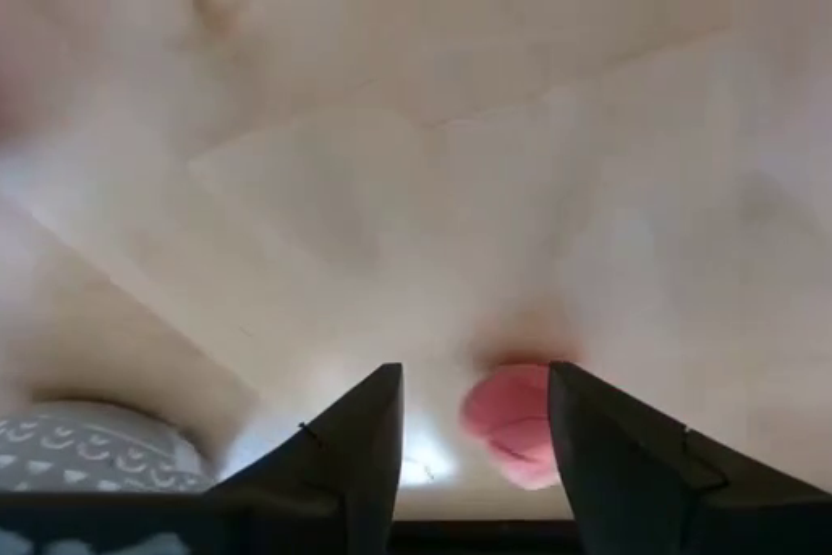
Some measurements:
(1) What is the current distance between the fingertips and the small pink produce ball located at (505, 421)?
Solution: Around 2.1 centimeters
